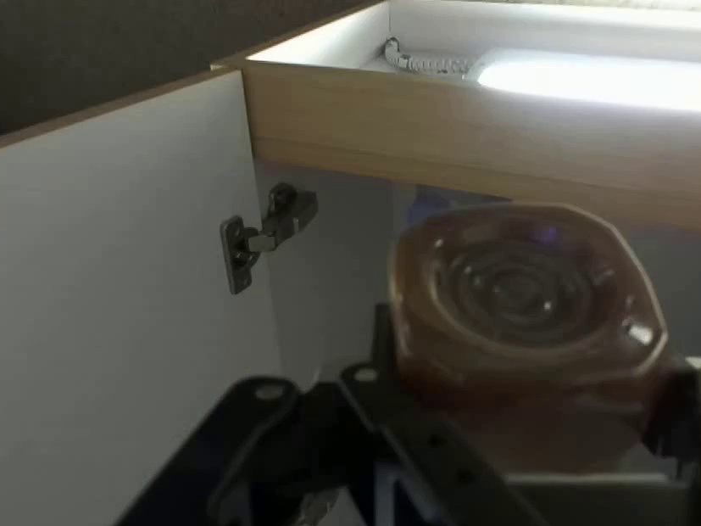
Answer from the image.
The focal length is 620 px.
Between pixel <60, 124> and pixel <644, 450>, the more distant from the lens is pixel <60, 124>.
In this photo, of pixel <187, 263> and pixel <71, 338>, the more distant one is pixel <187, 263>.
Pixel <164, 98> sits 0.390 meters from the camera.
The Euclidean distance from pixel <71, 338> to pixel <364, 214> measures 0.389 meters.
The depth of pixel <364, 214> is 0.702 meters.
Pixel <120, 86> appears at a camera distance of 0.868 meters.
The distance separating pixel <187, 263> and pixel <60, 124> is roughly 0.130 meters.
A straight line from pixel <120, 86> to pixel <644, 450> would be 0.873 meters long.
